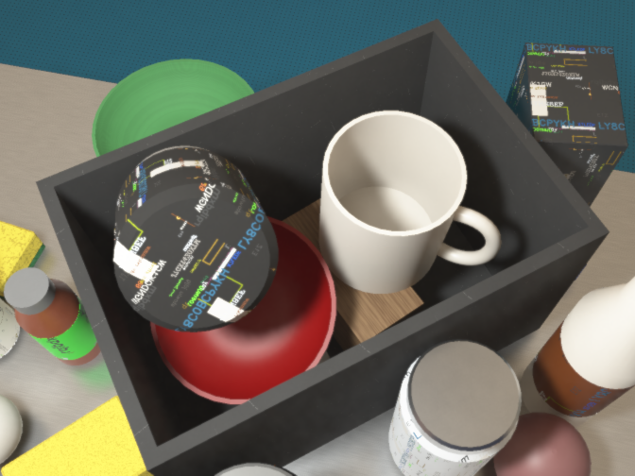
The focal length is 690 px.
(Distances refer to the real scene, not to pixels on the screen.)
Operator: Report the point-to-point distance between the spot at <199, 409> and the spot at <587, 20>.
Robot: 143.5 centimeters
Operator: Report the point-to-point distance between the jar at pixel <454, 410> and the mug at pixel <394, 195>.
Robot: 19.4 centimeters
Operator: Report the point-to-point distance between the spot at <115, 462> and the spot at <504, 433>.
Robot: 27.0 centimeters
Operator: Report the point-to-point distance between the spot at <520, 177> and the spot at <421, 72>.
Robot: 12.1 centimeters
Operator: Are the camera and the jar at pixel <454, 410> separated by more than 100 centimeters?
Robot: no
